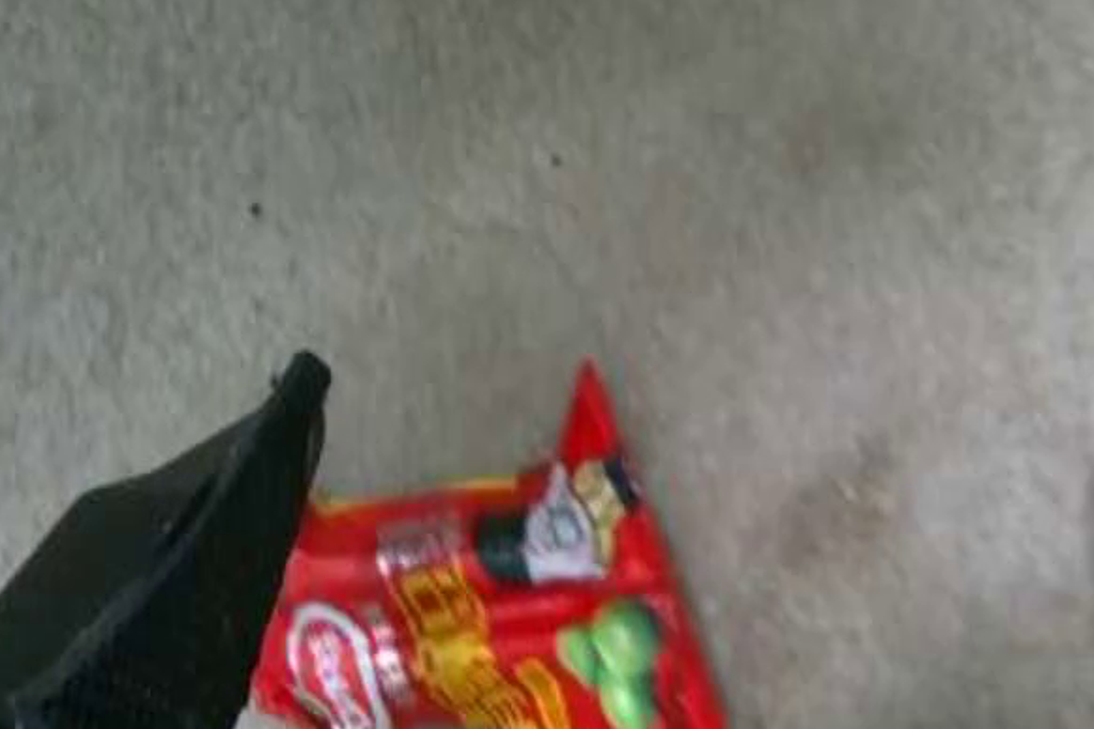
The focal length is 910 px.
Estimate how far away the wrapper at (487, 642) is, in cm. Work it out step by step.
Physical size ≈ 7.1 cm
Edges: (285, 720), (675, 570)
Size in the image = sqrt((675 - 285)^2 + (720 - 570)^2) = 418 px
Distance from the camera = focal length * physical size / size in the image = 910 * 7.1 / 418 = 15.5 cm
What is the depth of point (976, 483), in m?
0.158
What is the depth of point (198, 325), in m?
0.179
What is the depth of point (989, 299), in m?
0.163
